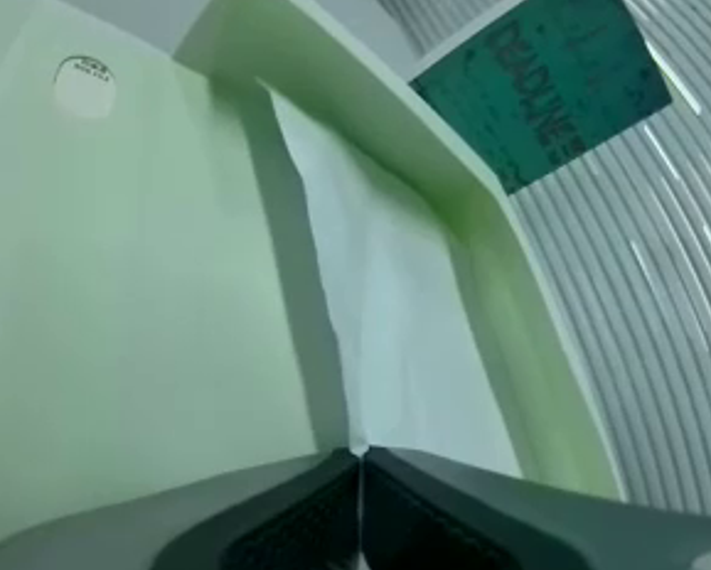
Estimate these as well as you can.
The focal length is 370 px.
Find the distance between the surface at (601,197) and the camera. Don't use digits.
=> Forty-seven centimetres.
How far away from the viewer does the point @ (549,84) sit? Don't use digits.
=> Thirty-three centimetres.
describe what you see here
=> A dark gripper is at a thin white sheet inside a pale green, raised-edge container, with a darker green lettered item lying outside it.
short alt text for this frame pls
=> Gripper at a white sheet in a green tray
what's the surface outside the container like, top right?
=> It's a grey, ridged surface that looks corrugated.
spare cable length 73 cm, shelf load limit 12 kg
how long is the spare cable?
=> 73 cm
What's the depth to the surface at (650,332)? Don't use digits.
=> Forty-two centimetres.
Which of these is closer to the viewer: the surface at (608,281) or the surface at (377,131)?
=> The surface at (377,131).
